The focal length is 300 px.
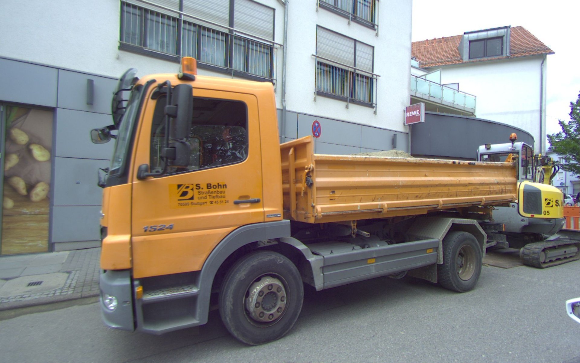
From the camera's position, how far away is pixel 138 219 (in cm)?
240

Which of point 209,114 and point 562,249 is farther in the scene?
point 562,249

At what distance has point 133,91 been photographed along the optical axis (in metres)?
2.48

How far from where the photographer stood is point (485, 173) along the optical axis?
4.82m

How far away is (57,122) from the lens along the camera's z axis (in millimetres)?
6056

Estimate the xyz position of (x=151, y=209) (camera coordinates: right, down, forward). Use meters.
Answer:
(-1.16, 0.21, 2.45)

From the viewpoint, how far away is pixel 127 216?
7.76 feet

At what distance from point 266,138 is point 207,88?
27.8 inches

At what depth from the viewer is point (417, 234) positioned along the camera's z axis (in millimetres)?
4390

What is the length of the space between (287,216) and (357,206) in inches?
33.0

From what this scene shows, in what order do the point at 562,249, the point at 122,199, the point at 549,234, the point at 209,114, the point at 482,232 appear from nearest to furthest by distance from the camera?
the point at 122,199 → the point at 209,114 → the point at 482,232 → the point at 562,249 → the point at 549,234

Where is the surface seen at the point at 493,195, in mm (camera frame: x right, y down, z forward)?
(3249, 188, 4813)

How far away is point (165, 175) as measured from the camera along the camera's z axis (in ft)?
8.19

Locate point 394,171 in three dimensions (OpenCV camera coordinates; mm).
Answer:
(1276, -151, 3715)

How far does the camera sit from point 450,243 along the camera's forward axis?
14.4 ft

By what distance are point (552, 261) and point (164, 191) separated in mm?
7750

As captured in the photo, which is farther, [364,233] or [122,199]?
[364,233]

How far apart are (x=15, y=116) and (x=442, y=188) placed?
309 inches

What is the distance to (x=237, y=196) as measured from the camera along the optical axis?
2822mm

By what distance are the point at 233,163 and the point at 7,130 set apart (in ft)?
19.3

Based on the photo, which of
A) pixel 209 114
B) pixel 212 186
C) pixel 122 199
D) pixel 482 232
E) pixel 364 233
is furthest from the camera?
pixel 482 232

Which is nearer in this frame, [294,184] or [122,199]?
[122,199]

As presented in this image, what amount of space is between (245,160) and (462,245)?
3.70m
